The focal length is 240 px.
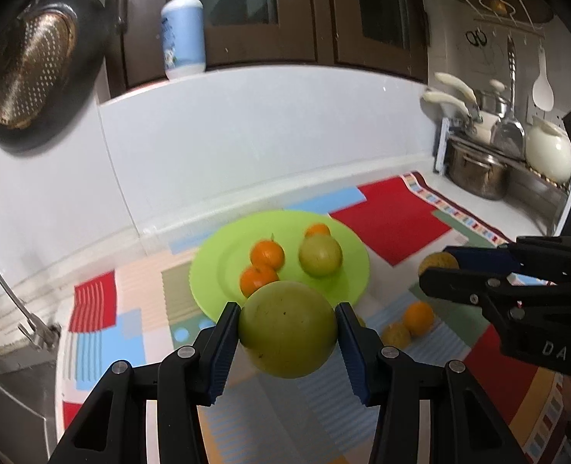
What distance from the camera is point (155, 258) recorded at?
313mm

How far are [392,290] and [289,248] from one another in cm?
14.4

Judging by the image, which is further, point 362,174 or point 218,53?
point 362,174

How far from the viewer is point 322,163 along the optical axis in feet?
1.34

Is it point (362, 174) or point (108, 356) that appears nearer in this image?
point (108, 356)

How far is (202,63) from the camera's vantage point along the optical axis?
9.96 inches

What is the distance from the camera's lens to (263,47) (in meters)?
0.31

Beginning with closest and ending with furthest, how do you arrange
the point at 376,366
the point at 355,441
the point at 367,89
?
the point at 376,366 → the point at 355,441 → the point at 367,89

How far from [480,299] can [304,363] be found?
91mm

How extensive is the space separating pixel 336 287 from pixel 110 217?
0.33 meters

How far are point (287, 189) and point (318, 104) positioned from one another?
0.507 feet

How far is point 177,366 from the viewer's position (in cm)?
6.3

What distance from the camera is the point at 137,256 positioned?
1.009 feet

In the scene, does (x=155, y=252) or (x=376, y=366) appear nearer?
(x=376, y=366)

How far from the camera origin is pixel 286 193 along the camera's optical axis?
1.272 ft

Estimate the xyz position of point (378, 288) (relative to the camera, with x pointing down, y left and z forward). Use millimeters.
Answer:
(65, -109, 255)

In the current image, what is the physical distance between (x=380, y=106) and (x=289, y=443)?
53.1cm

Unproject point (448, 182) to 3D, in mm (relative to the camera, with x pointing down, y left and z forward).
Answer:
(-138, -432, 513)

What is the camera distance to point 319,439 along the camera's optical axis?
12.8 centimetres

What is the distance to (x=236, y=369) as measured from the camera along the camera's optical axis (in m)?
0.19

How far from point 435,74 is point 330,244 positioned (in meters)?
0.48

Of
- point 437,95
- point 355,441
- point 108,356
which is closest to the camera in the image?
point 355,441

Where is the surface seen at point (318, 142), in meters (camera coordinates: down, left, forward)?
(-0.154, -0.057, 0.385)
